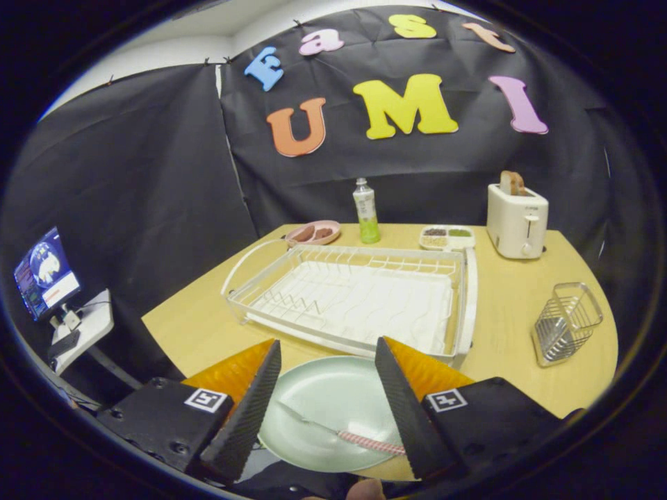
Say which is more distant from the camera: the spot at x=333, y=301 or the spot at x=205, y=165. spot at x=205, y=165
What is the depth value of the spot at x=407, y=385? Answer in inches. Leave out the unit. 3.1
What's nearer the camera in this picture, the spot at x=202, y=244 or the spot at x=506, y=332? spot at x=506, y=332
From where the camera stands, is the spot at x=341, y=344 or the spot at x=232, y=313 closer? spot at x=341, y=344
